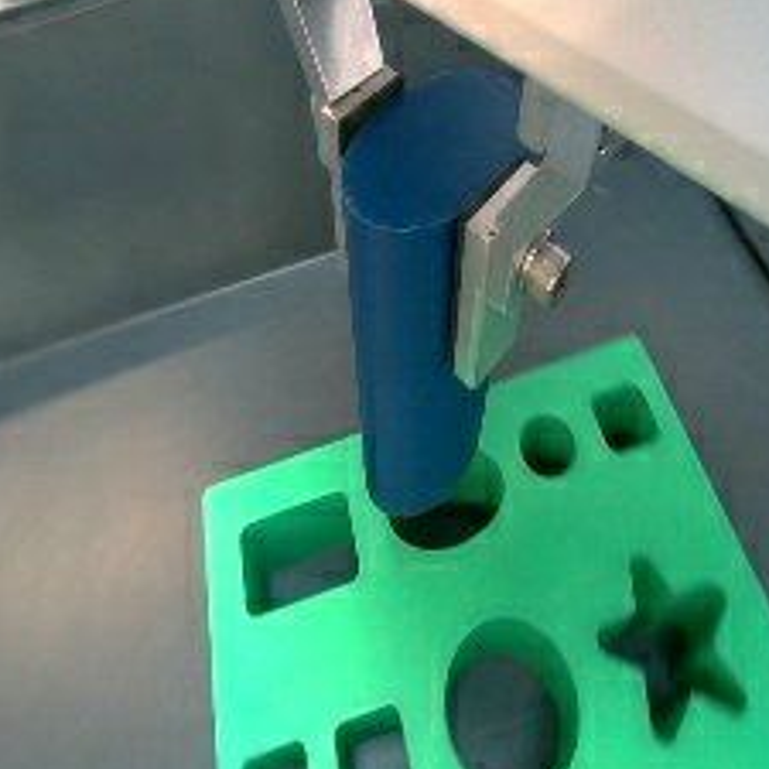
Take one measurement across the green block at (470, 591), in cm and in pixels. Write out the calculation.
Real size ≈ 23.7 cm
Edge pixels: (210, 591), (760, 591)
Size in the image = 760 - 210 = 550 px
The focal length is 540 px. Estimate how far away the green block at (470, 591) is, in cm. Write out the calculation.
Depth = focal length × real size / size in the image = 540 × 23.7 / 550 = 23.3 cm
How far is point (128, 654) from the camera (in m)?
0.283
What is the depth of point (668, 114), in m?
0.069
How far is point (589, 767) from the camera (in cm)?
20.1
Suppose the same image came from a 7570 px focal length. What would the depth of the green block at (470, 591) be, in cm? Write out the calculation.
Depth = focal length × real size / size in the image = 7570 × 23.7 / 550 = 326.2 cm
